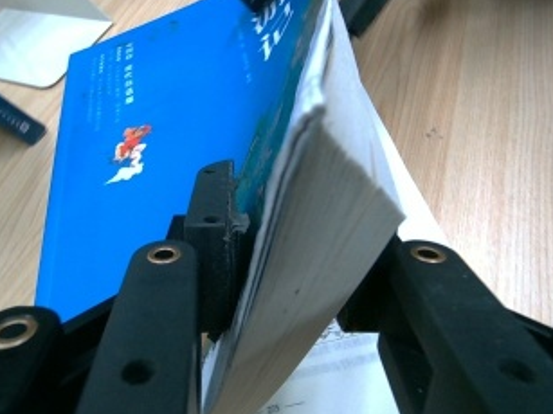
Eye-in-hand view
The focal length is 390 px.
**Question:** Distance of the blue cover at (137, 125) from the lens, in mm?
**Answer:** ~188 millimetres.

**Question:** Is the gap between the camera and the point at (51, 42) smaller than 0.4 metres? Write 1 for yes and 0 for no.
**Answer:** 1

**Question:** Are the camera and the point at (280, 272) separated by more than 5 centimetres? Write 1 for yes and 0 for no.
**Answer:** 1

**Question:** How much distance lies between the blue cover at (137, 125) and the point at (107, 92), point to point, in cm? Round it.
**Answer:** ~4 centimetres.

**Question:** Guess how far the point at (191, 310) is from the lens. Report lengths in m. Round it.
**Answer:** ~0.06 metres.

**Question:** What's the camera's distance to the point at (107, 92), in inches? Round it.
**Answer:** ~8 inches.

